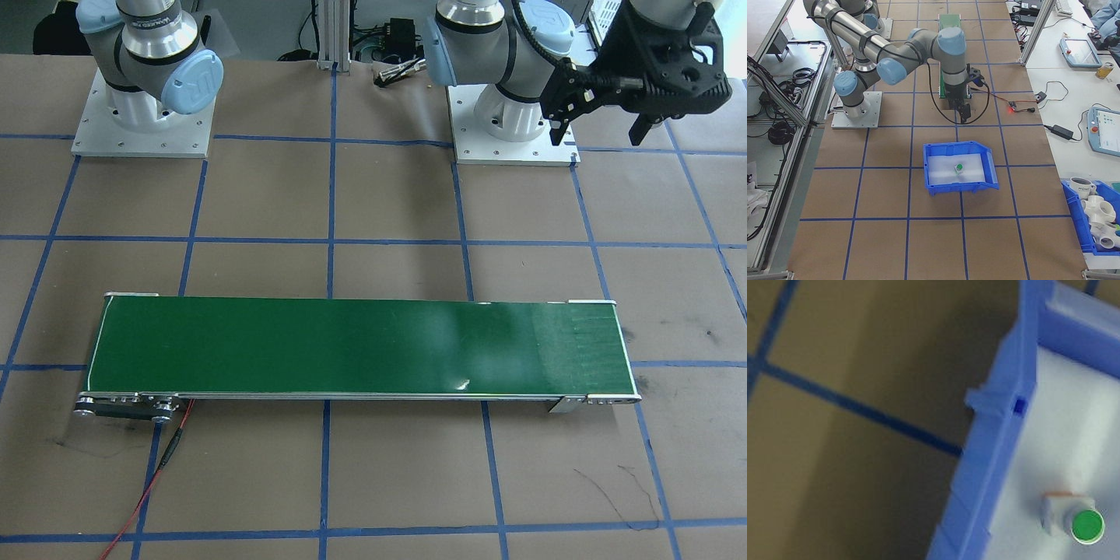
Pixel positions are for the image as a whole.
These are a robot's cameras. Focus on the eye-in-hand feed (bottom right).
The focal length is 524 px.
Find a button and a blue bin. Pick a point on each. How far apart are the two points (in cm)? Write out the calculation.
Button: at (1078, 522), depth ≈ 42.9 cm
Blue bin: at (989, 486), depth ≈ 33.3 cm
Gap across the image ≈ 8.9 cm
Depth gap = 42.9 - 33.3 = 9.6 cm
Distance = √(gap across the image² + depth gap²) = √(8.9² + 9.6²) = 13.1 cm
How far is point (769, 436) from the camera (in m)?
0.431
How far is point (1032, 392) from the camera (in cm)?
32.7
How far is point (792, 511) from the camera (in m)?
0.439
